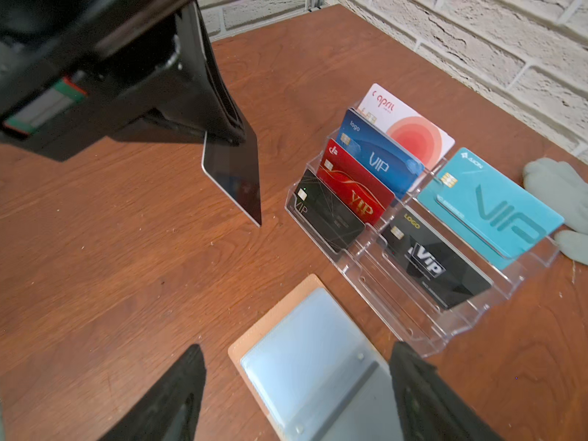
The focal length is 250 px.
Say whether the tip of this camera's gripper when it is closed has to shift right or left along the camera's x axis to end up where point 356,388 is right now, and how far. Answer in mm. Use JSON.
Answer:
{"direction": "right", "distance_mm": 52}

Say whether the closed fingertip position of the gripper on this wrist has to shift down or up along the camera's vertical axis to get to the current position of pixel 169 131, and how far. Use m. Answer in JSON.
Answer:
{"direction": "up", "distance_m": 0.084}

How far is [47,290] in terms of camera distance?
246 mm

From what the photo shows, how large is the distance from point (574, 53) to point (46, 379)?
0.707 metres

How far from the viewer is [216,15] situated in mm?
519

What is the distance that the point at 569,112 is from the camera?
0.367m

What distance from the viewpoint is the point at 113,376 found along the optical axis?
0.216m

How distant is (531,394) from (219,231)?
0.335 meters

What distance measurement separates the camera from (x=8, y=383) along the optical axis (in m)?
0.210

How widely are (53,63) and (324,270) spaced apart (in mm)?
242

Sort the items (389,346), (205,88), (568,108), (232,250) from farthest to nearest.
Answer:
(568,108) > (232,250) > (389,346) > (205,88)

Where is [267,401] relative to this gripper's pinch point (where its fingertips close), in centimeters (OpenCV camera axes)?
(-2.2, 8.8, 10.7)

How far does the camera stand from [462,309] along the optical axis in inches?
8.47

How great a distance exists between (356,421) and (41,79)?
0.847ft

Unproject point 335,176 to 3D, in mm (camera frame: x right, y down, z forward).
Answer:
(45, -45, 270)

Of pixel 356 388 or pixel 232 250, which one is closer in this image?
pixel 356 388

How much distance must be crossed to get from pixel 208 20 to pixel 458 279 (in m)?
0.627

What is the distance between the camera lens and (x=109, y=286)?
0.251m

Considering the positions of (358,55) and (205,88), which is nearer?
(205,88)

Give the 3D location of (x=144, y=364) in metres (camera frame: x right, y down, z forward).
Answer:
(-0.130, 0.118, 0.221)

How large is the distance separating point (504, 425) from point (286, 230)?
0.255 meters

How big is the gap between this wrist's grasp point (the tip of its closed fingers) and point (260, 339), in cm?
14.5

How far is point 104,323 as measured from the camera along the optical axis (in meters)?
0.235

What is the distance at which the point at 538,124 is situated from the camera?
40.1 cm

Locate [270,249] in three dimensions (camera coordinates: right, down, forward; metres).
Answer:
(-0.026, 0.030, 0.277)

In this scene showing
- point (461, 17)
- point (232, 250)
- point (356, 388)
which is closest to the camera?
point (356, 388)

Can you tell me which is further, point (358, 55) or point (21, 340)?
point (358, 55)
